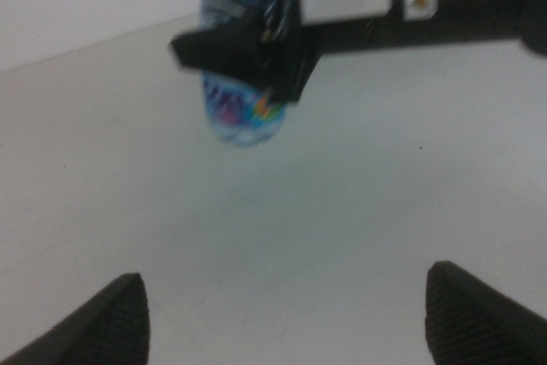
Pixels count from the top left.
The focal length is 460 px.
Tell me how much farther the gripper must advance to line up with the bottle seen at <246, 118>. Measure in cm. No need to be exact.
around 23 centimeters
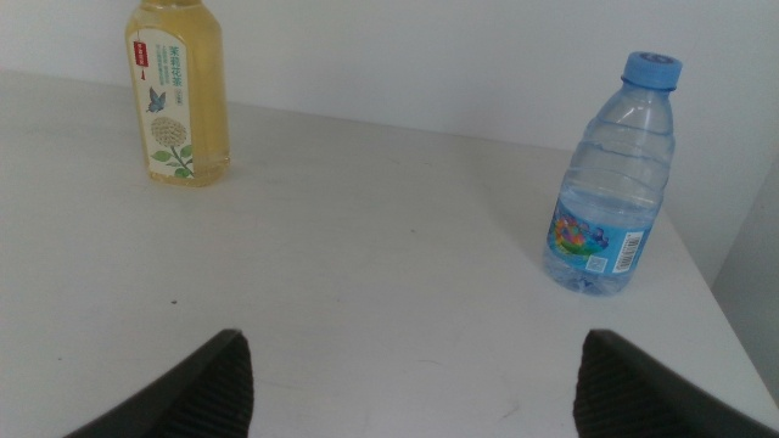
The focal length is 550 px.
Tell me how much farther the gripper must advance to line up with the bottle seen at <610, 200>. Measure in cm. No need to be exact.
around 24 centimeters
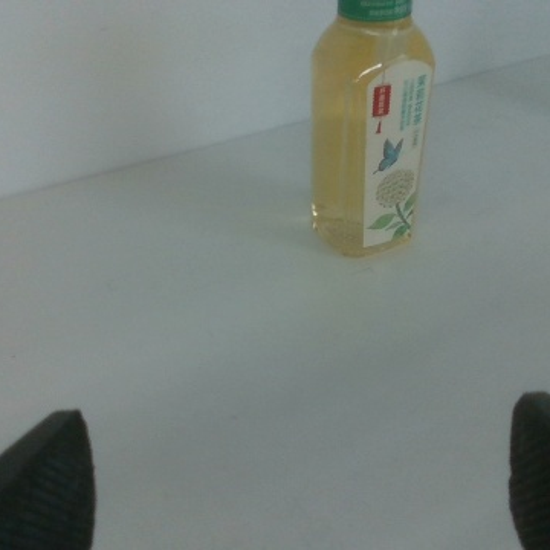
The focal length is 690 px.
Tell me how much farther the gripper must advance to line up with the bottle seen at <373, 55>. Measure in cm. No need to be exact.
around 29 centimeters
